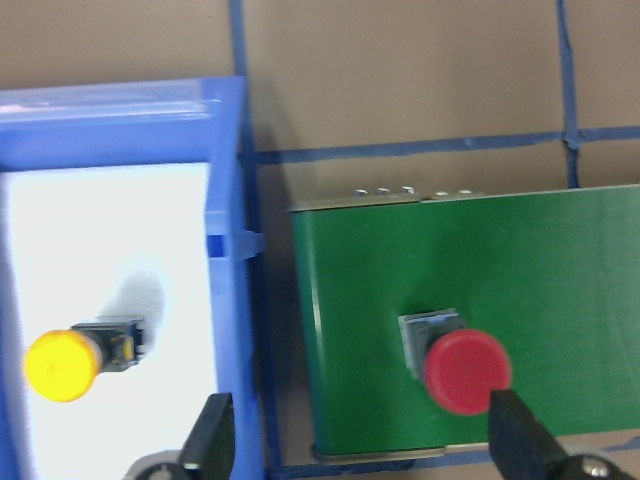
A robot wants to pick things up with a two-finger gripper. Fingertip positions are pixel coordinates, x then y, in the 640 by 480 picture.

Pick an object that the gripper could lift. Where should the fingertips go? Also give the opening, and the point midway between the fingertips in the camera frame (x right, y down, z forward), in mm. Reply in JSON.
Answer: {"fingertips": [[64, 306], [111, 399]], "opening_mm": 60, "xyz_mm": [-136, 65, 268]}

